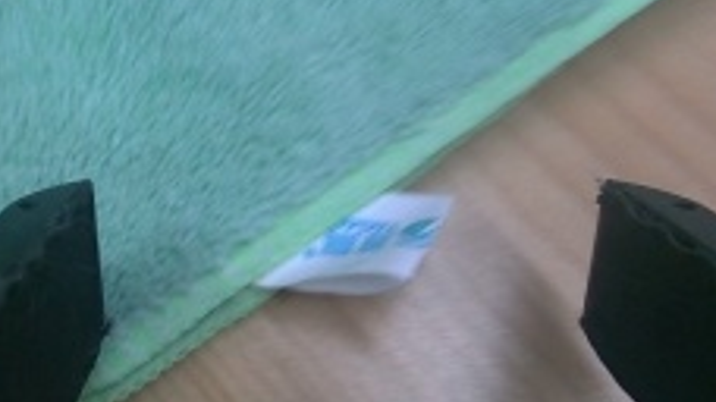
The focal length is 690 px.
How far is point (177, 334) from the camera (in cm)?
10.8
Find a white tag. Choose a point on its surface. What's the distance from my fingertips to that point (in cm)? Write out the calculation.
Where the fingertips would meet: pixel (338, 221), depth ≈ 11.2 cm
White tag: pixel (362, 259), depth ≈ 11.2 cm
Forward = object depth − fingertip depth = 11.2 − 11.2 = 0.0 cm
Right of the fingertips ≈ 0.4 cm
Down from the fingertips ≈ 0.6 cm
Straight-line distance = √(forward² + right² + down²) = √(0.0² + 0.4² + 0.6²) = 0.7 cm
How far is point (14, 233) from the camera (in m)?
0.075
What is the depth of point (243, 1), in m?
0.131
